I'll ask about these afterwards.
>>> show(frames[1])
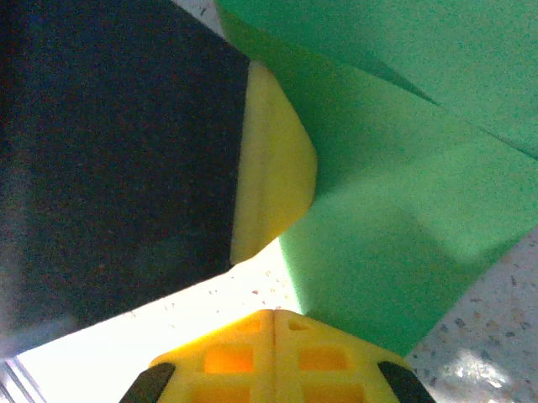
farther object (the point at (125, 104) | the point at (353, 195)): the point at (353, 195)
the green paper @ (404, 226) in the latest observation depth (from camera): 80 mm
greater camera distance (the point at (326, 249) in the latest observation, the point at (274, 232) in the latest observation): the point at (326, 249) in the latest observation
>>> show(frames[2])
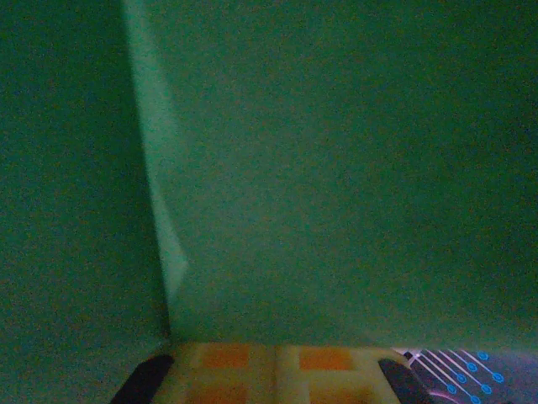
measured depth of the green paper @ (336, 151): 59 mm
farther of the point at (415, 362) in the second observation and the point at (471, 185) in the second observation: the point at (415, 362) in the second observation
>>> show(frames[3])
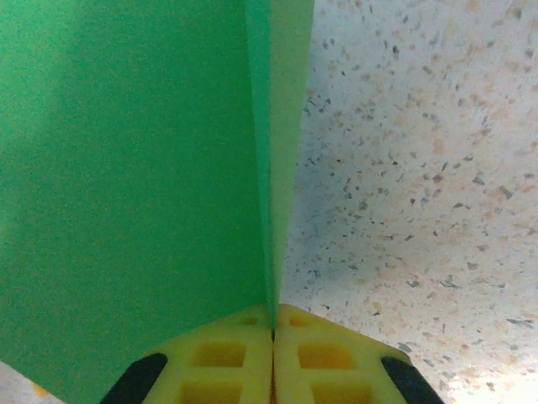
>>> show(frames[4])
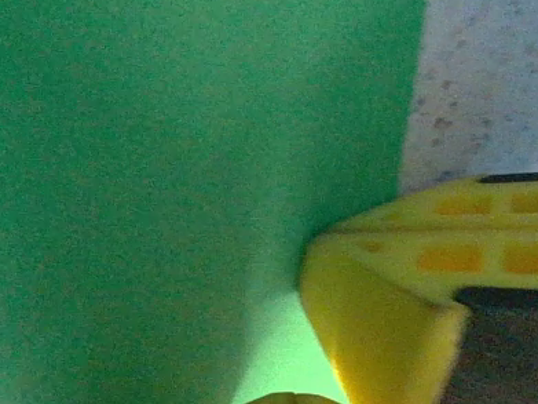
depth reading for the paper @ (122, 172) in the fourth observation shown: 79 mm
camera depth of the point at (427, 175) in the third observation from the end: 60 mm
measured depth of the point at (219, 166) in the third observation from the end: 60 mm
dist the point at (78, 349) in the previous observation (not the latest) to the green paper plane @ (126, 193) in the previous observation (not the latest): 88 mm
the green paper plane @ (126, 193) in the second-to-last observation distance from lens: 149 mm
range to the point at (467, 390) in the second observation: 627 mm
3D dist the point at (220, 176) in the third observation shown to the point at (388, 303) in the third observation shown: 87 mm
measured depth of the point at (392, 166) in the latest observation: 108 mm
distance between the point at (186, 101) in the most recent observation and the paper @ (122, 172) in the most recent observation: 14 mm
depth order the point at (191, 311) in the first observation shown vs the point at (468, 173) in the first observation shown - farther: the point at (191, 311) in the first observation shown
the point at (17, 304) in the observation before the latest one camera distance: 169 mm
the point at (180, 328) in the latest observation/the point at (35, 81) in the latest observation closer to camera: the point at (35, 81) in the latest observation
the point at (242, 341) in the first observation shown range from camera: 71 mm
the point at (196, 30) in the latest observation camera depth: 77 mm
